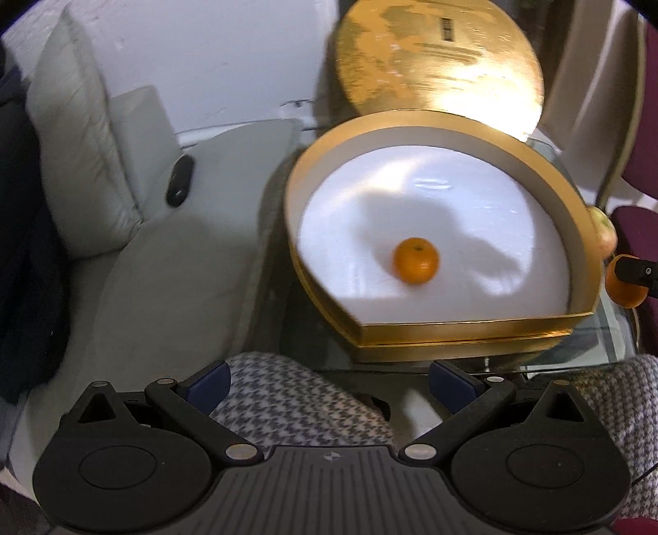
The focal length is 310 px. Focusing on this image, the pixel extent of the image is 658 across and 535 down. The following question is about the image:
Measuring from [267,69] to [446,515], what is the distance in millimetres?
594

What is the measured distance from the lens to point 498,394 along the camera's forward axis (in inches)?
3.29

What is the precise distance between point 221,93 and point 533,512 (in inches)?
25.72

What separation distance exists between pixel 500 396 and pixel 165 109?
70.7 cm

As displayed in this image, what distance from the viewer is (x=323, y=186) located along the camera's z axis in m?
0.389

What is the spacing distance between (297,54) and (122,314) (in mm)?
488

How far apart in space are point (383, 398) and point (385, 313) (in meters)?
0.443

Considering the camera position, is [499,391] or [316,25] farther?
[316,25]

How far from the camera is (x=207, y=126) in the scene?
1.779 feet

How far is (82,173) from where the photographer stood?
0.335 metres

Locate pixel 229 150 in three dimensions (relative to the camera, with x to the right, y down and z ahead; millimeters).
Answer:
(-165, -219, 431)

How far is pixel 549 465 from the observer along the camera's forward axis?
0.044 meters

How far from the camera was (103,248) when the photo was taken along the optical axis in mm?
438

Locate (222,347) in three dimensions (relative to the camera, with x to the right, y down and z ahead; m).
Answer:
(-0.118, 0.063, 0.305)

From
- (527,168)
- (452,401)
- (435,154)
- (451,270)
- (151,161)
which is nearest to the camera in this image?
(452,401)

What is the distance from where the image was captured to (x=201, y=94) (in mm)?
470

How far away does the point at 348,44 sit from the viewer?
1.196 feet

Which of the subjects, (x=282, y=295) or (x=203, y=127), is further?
(x=203, y=127)

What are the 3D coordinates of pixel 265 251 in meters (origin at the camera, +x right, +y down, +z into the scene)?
(-0.081, -0.044, 0.357)

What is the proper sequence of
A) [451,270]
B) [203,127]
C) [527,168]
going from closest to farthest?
[451,270], [527,168], [203,127]

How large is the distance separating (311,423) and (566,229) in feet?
1.280

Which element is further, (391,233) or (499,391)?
(391,233)

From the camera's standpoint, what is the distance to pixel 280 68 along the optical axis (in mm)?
430
